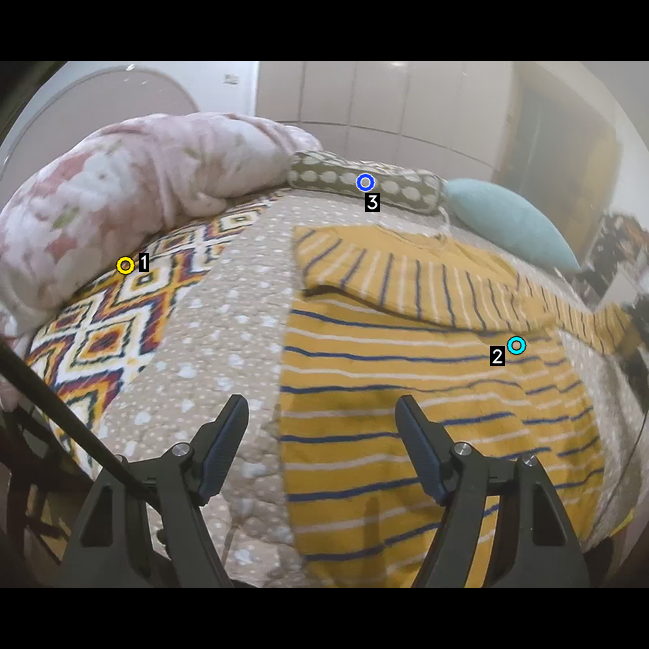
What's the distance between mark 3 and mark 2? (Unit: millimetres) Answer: 503 mm
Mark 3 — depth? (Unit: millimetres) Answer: 532 mm
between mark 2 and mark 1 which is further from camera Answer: mark 1
